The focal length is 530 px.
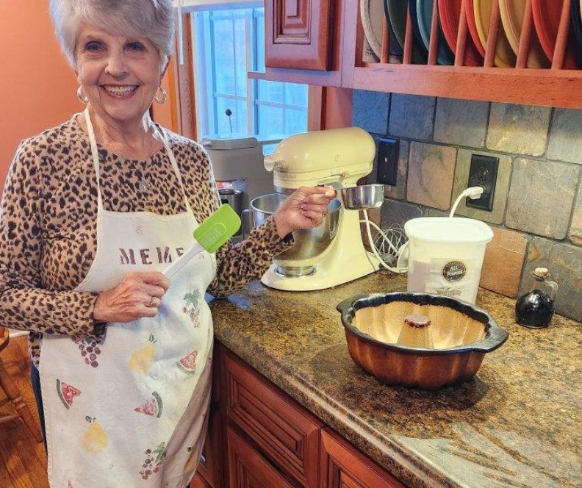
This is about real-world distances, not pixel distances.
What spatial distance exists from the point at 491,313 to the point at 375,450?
547mm

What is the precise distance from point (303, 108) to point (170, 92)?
2.68 ft

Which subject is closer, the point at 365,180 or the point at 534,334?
the point at 534,334

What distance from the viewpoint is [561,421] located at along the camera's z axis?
0.85 metres

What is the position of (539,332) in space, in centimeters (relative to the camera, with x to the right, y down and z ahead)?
(53, 19, 114)

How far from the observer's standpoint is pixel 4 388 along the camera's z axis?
217 cm

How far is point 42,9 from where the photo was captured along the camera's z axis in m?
2.70

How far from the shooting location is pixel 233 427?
124cm

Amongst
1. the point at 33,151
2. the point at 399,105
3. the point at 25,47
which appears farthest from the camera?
the point at 25,47

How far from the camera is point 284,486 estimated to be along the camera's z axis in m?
1.08

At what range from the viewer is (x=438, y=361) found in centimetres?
85

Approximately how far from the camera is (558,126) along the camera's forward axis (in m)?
1.14

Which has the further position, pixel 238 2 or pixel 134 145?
pixel 238 2

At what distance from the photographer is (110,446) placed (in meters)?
1.08

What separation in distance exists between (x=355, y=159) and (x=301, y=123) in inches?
30.9

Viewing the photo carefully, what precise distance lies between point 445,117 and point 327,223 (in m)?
0.41

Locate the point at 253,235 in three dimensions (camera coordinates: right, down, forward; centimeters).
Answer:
(-9, -2, 127)

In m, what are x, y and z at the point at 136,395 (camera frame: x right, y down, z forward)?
(-0.31, 0.30, 1.06)

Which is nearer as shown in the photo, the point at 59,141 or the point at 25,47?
the point at 59,141

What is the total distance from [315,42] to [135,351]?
0.79 meters

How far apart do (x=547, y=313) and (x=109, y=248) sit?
92 centimetres

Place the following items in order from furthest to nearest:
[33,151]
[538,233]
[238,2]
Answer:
1. [238,2]
2. [538,233]
3. [33,151]

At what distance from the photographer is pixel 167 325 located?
3.52 ft
